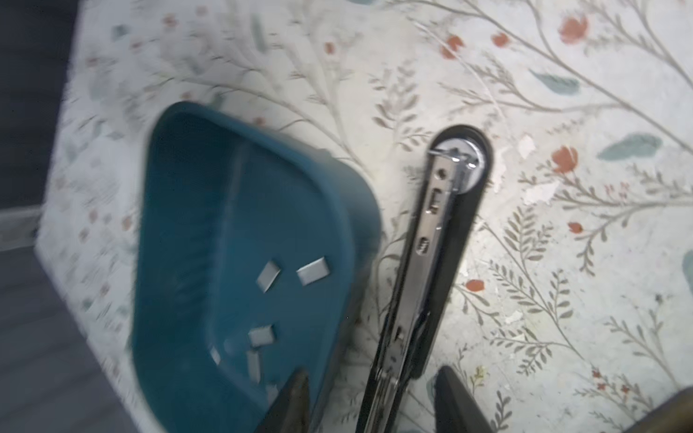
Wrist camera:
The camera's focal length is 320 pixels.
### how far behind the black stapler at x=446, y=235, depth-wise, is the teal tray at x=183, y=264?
10.0 centimetres

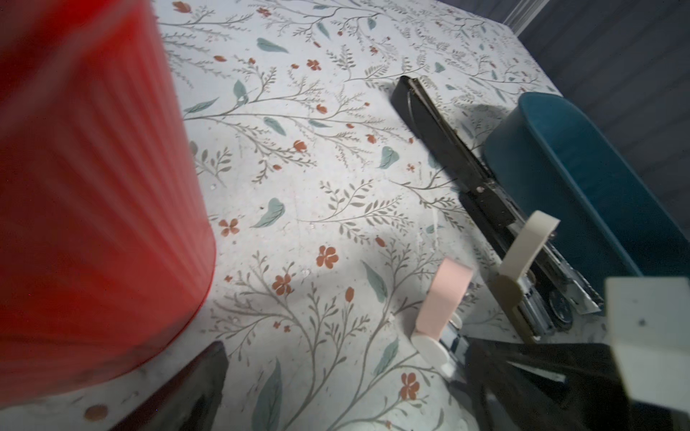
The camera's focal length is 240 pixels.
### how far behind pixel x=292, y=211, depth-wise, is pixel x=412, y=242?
3.0 centimetres

